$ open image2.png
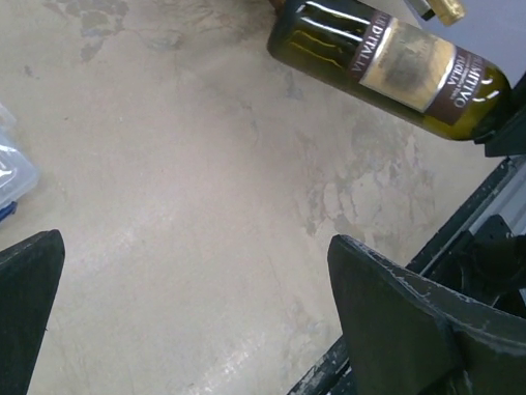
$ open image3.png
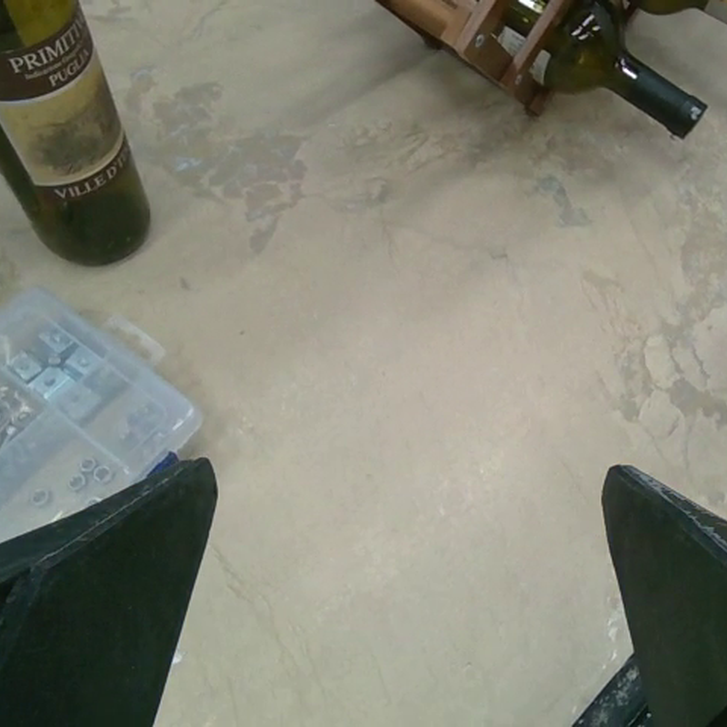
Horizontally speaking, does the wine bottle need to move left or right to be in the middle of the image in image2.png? Left.
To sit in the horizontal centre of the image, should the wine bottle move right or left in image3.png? Left.
